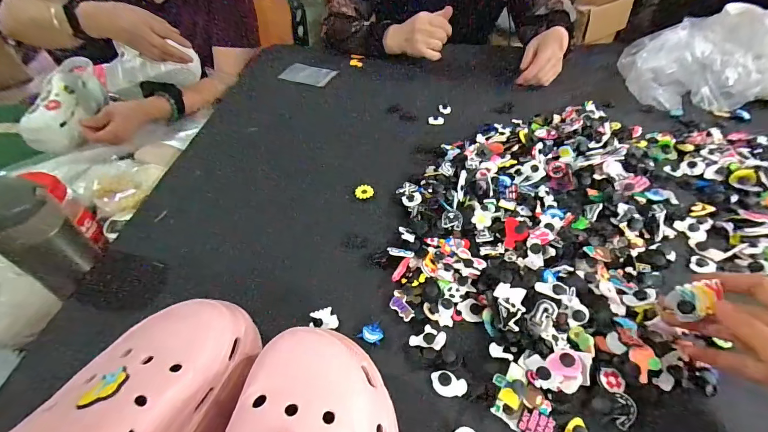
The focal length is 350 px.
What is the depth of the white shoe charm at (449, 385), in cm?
30.2
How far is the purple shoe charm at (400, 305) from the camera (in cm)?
35.1
